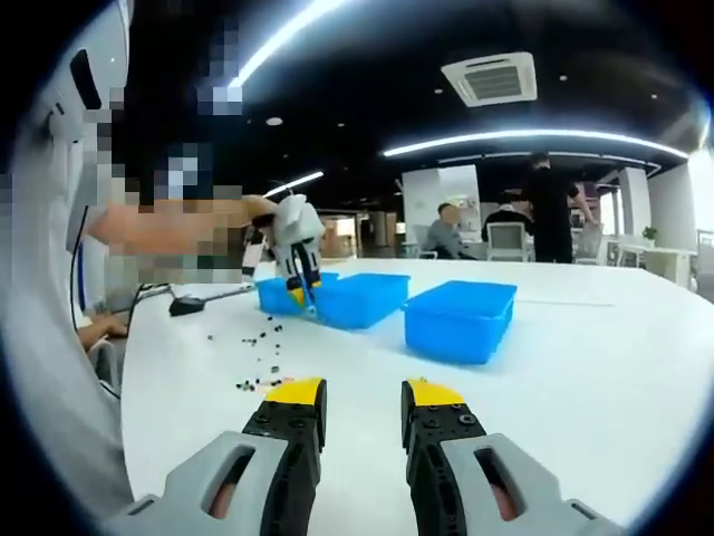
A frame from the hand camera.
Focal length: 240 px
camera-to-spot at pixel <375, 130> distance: 10.3ft.
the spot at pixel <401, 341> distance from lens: 1.0ft.
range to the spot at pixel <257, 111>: 7.5ft.
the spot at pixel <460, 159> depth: 13.7ft.
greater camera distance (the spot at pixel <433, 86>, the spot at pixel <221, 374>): The spot at pixel <433, 86>.
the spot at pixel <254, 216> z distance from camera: 1.2ft.
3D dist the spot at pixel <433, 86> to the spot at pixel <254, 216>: 8.9ft.
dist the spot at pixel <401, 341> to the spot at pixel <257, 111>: 10.6ft.
